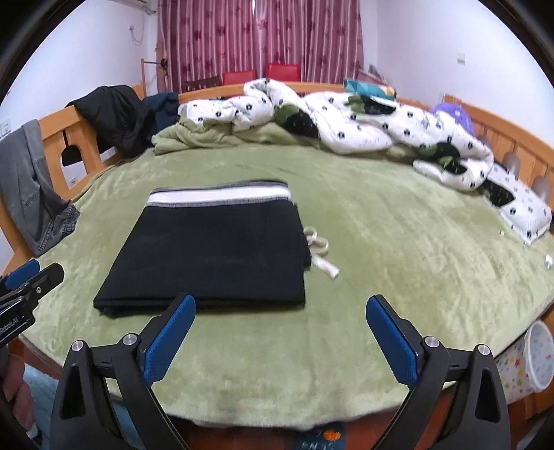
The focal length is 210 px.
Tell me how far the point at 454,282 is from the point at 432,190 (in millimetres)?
393

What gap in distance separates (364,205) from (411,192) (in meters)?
0.199

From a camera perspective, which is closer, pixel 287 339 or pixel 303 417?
pixel 303 417

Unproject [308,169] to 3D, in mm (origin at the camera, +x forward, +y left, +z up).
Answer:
(609, -81, 198)

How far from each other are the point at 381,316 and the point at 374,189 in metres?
0.510

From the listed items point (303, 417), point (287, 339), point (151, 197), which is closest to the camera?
point (303, 417)

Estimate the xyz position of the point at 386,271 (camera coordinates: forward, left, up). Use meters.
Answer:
(0.313, -0.170, -0.057)

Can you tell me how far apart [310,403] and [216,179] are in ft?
1.843

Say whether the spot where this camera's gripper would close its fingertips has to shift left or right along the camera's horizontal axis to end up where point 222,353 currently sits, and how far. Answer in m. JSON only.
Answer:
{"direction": "left", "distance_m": 0.070}

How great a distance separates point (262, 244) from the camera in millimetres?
308

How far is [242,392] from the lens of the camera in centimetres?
18.5

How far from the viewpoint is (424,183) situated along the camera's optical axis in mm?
580

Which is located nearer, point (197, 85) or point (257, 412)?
point (257, 412)

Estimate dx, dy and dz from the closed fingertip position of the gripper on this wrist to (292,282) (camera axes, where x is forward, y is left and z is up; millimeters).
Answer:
(139, -13, -23)

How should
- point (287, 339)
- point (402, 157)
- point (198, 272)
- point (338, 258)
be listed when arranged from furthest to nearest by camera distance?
point (402, 157)
point (338, 258)
point (198, 272)
point (287, 339)

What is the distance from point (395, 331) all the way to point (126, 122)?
114.2 centimetres

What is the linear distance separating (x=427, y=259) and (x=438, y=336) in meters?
0.155

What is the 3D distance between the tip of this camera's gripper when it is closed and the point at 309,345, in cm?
14.2

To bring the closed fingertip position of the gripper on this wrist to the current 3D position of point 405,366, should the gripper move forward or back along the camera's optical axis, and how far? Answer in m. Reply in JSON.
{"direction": "back", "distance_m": 0.069}

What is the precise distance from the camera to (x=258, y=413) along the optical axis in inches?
6.56

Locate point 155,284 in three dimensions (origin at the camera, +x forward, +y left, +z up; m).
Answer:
(0.247, 0.168, -0.065)

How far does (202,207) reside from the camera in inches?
14.70

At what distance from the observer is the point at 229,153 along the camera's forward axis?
0.740m

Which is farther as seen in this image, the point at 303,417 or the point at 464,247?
the point at 464,247

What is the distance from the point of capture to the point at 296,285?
10.56 inches

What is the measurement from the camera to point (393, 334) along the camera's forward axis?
75 mm

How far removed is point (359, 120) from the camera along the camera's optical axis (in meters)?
0.687
